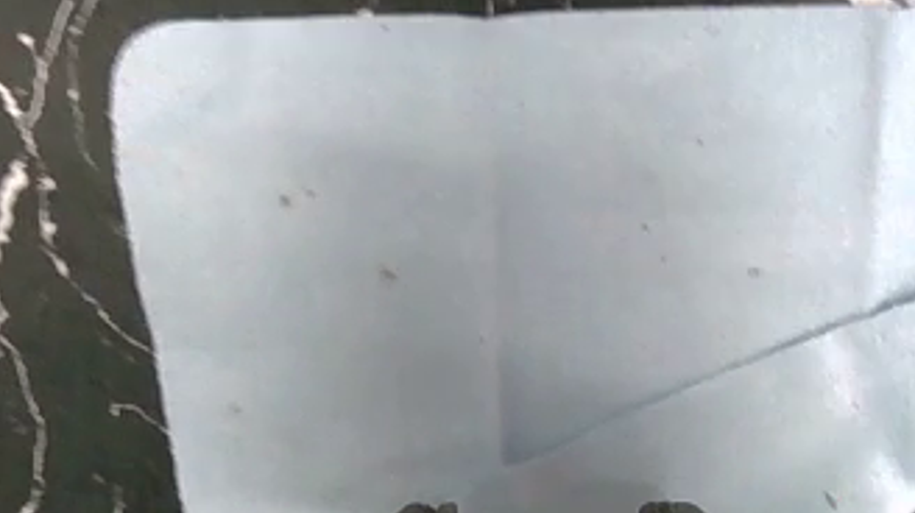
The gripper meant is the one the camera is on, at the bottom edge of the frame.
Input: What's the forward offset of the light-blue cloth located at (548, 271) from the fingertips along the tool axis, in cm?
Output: It's 2.3 cm.
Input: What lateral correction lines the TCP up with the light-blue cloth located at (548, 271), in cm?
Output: 0.5 cm to the right or so.
